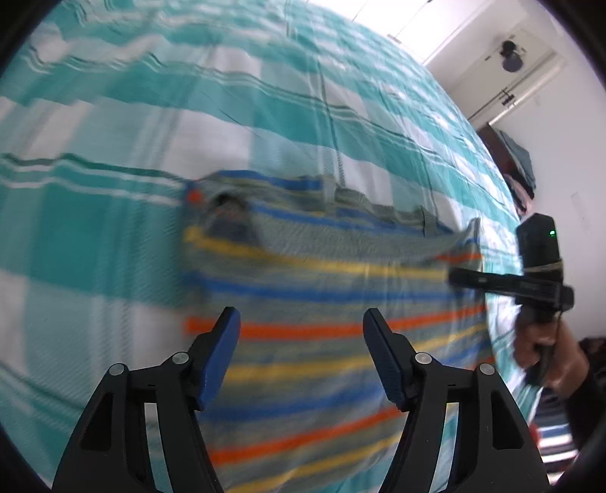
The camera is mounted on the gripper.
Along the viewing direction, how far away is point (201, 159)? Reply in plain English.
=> The distance from the camera to point (201, 159) is 163 mm.
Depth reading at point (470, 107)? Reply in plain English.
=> The z-distance from the camera to point (470, 107) is 1638 mm.
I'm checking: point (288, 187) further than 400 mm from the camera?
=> no
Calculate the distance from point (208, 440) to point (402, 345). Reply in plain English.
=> Between point (208, 440) and point (402, 345), the distance is 125 mm.
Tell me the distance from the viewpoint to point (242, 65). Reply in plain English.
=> The z-distance from the camera to point (242, 65) is 226 mm.
